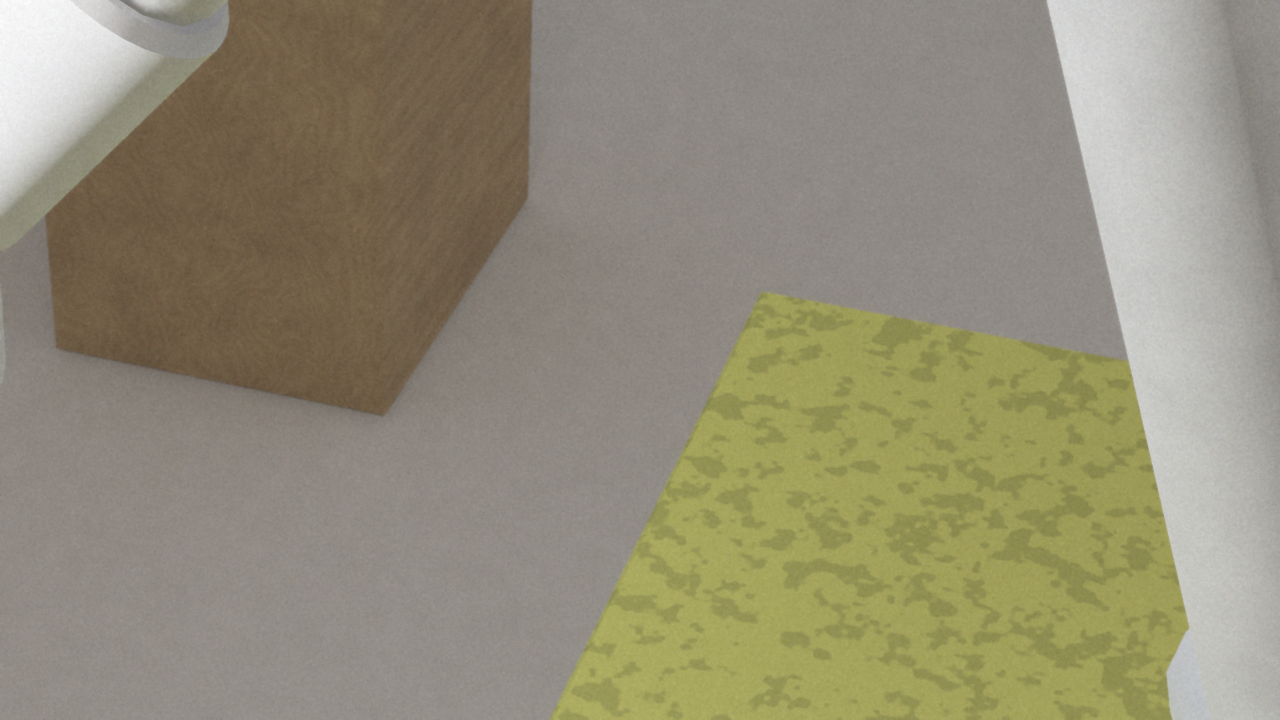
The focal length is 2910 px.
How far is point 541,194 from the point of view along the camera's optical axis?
2.94 metres

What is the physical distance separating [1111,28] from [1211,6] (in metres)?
0.02

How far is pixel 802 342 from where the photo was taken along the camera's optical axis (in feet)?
3.82

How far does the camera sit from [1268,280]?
22.38 inches

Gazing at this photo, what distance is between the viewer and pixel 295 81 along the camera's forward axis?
7.979 ft

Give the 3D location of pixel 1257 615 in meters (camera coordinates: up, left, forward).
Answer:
(-0.054, -0.131, 0.616)

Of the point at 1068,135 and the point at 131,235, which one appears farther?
the point at 1068,135

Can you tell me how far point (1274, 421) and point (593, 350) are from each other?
2.12 m

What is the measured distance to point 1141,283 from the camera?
0.57m

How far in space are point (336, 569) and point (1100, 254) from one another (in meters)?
0.89

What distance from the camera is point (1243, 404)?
1.914ft

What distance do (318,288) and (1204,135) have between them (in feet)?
6.66

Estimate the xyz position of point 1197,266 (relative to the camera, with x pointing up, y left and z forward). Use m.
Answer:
(0.018, -0.108, 0.566)

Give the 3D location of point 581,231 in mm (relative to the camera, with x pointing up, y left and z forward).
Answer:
(127, 58, 2879)

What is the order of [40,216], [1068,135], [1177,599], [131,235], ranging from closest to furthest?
1. [40,216]
2. [1177,599]
3. [131,235]
4. [1068,135]

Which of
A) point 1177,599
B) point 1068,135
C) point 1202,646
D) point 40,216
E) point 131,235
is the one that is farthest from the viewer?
point 1068,135

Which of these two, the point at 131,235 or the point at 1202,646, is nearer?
the point at 1202,646

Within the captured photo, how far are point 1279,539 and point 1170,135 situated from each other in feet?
0.33

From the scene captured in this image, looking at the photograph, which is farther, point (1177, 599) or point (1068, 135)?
point (1068, 135)

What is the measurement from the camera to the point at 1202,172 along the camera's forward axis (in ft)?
1.81

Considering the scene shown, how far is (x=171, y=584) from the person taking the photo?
238.7 centimetres

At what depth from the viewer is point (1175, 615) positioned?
1.03 m

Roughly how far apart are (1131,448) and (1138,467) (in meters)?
0.01
